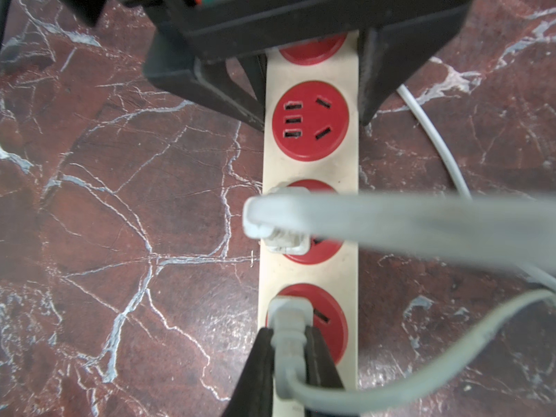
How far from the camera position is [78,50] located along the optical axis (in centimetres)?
19.1

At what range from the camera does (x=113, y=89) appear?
0.591ft

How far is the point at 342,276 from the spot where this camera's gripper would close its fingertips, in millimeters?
34

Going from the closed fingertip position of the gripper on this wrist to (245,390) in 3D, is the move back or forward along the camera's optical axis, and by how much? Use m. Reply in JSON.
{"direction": "back", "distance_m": 0.032}

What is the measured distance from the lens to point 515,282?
0.371ft

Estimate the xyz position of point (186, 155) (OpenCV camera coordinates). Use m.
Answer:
(-0.062, -0.034, 0.162)

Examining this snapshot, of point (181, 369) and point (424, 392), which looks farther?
point (181, 369)

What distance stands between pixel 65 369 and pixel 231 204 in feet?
0.517

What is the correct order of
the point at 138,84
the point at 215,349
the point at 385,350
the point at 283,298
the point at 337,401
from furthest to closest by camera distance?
1. the point at 138,84
2. the point at 215,349
3. the point at 385,350
4. the point at 283,298
5. the point at 337,401

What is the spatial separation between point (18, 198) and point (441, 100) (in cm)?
30.4

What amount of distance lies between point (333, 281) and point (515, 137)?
12.2 centimetres

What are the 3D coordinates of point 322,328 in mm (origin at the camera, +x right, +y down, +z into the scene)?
(20, 49, 103)

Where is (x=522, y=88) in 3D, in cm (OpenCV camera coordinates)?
(13.2, -6.0, 11.9)

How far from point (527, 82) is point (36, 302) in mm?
339

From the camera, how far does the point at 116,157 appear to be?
17.5cm

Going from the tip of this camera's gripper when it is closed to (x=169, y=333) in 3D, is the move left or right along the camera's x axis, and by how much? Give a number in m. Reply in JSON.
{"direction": "left", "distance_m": 0.074}

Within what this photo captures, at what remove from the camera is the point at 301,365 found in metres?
0.071

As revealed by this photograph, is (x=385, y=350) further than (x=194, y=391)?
No

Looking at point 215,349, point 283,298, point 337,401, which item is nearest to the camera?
point 337,401

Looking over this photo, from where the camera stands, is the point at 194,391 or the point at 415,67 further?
the point at 194,391

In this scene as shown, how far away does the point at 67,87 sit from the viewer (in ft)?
0.623

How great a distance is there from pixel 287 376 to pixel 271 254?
0.164 feet

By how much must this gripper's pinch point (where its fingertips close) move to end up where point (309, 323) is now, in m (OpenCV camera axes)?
(0.008, -0.005, 0.002)

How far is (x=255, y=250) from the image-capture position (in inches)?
5.69

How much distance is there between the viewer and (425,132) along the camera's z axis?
5.06 inches

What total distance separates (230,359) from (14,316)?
17.0cm

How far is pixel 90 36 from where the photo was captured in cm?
19.0
